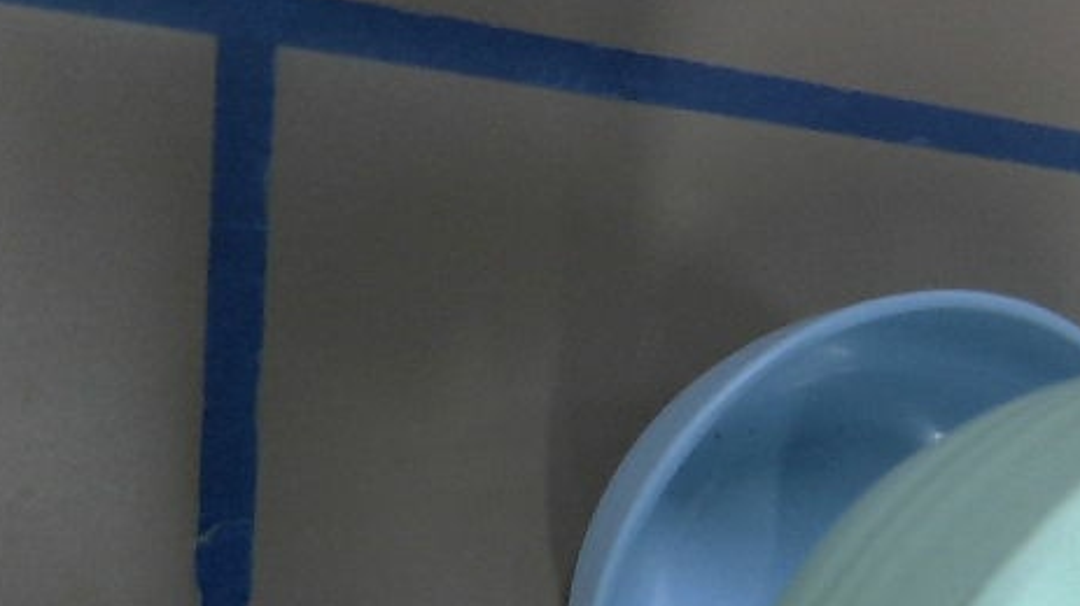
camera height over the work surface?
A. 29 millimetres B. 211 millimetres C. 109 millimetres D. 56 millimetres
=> B
